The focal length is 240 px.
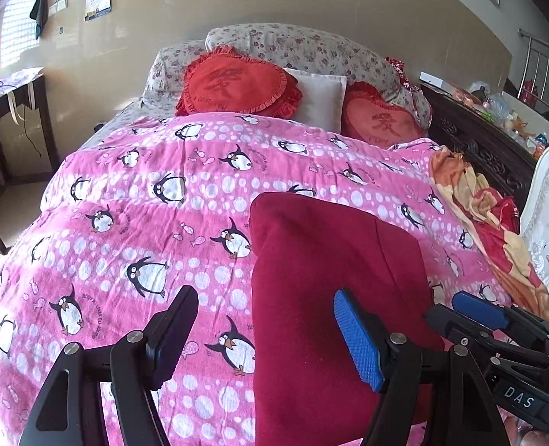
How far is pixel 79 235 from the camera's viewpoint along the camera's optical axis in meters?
0.238

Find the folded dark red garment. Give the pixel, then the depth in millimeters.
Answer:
(330, 282), 196 millimeters

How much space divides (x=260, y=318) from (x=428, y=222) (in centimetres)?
37.5

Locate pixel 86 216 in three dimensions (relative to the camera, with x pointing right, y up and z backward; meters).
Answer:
(-0.270, 0.013, -0.262)

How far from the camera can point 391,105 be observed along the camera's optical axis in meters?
0.897

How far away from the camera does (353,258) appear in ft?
0.724

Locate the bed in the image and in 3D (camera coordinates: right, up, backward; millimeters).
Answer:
(123, 228), at (-204, -6, -273)

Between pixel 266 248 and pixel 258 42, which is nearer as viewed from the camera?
pixel 266 248

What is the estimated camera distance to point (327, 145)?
0.455 meters

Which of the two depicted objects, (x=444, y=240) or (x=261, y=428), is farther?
(x=444, y=240)

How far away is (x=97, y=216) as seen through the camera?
272mm

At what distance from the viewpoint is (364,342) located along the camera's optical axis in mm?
81

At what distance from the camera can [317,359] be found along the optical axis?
15.3 cm

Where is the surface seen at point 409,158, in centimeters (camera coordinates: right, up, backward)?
(38.9, 18.9, -58.4)

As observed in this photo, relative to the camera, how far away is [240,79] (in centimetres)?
67.5

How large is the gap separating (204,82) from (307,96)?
0.364 metres

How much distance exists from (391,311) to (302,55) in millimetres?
990

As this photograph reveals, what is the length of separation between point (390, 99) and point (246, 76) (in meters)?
0.707

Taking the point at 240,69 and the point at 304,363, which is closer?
the point at 304,363
